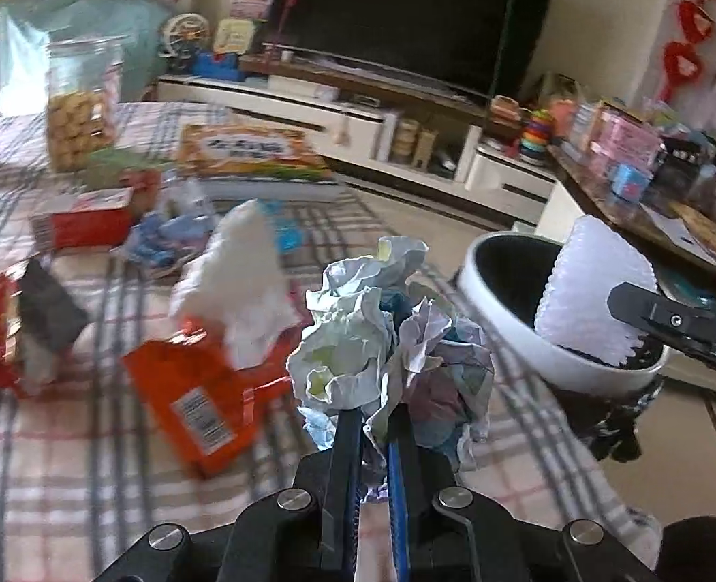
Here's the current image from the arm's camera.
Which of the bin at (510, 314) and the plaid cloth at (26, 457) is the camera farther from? The bin.
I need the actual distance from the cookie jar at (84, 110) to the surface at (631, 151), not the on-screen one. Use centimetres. 124.3 centimeters.
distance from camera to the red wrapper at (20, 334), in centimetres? 15.5 centimeters.
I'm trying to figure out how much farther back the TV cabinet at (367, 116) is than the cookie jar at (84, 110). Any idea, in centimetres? 124.5 centimeters.
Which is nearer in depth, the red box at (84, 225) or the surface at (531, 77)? The red box at (84, 225).
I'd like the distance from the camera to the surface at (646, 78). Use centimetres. 138.5 centimeters.
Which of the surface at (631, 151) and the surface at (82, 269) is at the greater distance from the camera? The surface at (631, 151).
